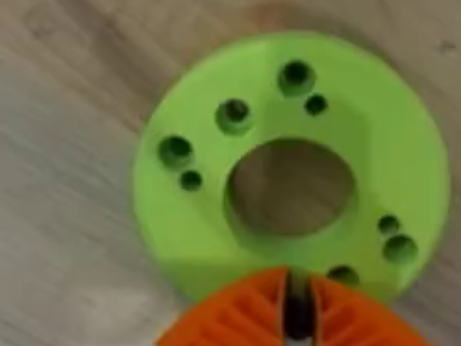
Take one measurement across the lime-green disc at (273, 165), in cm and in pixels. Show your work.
Real size: about 9.5 cm
Edge pixels: (134, 165), (447, 165)
Size in the image = 447 - 134 = 313 px
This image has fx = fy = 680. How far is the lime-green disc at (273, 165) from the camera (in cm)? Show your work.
Depth = focal length * real size / size in the image = 680 * 9.5 / 313 = 20.6 cm
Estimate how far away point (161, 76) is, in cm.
19.7
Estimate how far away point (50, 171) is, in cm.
21.0
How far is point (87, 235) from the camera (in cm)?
21.9
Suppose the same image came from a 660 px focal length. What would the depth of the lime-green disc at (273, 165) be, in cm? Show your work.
Depth = focal length * real size / size in the image = 660 * 9.5 / 313 = 20.0 cm
